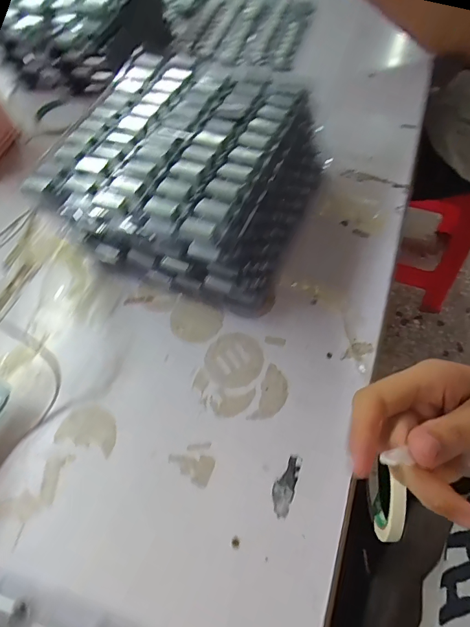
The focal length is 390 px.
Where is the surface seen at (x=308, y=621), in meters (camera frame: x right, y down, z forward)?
(0.050, 0.209, 0.262)

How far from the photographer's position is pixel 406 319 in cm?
119.6

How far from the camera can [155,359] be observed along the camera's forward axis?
372mm

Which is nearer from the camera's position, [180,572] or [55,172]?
[180,572]

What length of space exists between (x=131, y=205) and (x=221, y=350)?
0.155 m

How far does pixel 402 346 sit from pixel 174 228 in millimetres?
1020

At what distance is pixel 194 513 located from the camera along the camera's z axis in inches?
11.86

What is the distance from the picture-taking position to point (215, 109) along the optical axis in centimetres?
39.0

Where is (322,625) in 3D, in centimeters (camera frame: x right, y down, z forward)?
(5.9, 21.0, 26.0)

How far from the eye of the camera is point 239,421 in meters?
0.338

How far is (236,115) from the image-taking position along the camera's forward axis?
381 millimetres

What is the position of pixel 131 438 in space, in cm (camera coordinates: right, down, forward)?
(-9.0, 10.9, 33.4)

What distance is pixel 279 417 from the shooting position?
335 mm

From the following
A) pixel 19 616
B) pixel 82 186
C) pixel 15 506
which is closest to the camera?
pixel 19 616

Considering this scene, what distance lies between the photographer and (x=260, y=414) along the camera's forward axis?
339 mm

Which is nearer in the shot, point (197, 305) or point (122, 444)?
point (122, 444)

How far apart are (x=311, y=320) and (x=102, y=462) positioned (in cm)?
22.9

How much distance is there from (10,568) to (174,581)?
0.121 meters

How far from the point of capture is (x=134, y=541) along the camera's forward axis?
0.960ft

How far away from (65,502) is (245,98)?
0.409m

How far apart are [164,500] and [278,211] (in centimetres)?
29.9

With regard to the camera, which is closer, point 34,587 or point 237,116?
point 34,587

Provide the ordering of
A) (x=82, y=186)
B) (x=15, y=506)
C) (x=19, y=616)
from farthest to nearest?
(x=82, y=186)
(x=15, y=506)
(x=19, y=616)
